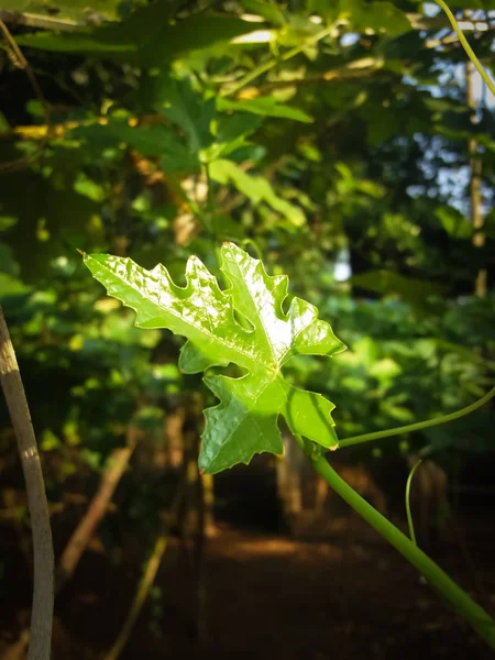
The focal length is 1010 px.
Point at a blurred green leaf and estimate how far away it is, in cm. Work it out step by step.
Position in the image: (255, 189)
Opposite edges: (212, 163), (305, 220)
Span in pixels = √((305 - 212)² + (220 - 163)²) = 109 px
Physical span ≈ 8.1 cm
Distance = focal length · physical span / span in pixels = 1010 · 8.1 / 109 = 75.1 cm
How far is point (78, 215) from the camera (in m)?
0.73
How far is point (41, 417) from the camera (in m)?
0.84
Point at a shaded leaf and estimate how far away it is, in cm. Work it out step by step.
Position in the image: (144, 35)
Opposite edges: (21, 44), (250, 26)
Span in pixels = √((250 - 21)² + (44 - 26)²) = 230 px
Physical span ≈ 13.1 cm
Distance = focal length · physical span / span in pixels = 1010 · 13.1 / 230 = 57.5 cm
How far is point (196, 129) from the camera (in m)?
0.60
